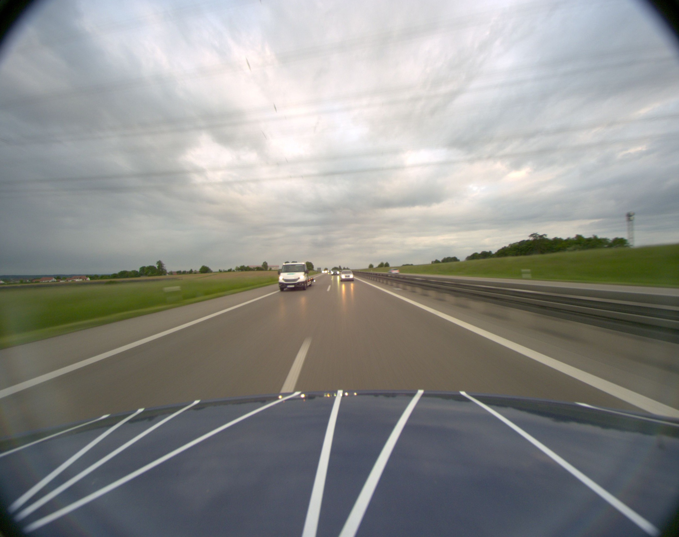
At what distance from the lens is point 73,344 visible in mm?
6068

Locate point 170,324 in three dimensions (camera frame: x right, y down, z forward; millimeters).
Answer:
(-5858, 1817, 8179)

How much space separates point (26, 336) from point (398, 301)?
1323 centimetres

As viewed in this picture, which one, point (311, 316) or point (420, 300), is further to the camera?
point (420, 300)

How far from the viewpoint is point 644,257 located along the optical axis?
21.2m

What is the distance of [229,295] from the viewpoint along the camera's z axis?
1700 cm

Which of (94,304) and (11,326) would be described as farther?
(94,304)

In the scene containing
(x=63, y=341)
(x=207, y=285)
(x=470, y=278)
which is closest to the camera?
(x=63, y=341)

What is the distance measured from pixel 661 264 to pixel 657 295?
39.6 ft

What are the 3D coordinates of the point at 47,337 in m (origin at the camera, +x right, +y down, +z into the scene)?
(-8.12, 1.84, 6.60)

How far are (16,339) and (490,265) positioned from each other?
4866 centimetres

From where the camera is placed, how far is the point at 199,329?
7238 mm

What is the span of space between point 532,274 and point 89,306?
38.1 m

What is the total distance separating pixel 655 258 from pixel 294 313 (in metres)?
30.5

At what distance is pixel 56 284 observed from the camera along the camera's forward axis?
48.4 ft

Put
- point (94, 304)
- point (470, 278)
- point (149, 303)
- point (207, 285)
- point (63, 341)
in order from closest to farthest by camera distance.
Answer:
point (63, 341) → point (94, 304) → point (149, 303) → point (207, 285) → point (470, 278)

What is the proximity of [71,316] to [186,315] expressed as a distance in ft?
13.0

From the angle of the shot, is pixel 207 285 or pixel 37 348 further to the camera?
pixel 207 285

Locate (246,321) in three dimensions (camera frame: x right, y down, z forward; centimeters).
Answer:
(-317, 170, 805)

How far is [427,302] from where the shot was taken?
11096 mm

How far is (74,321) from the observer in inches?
354

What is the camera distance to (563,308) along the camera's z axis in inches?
286

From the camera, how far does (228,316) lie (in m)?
9.20
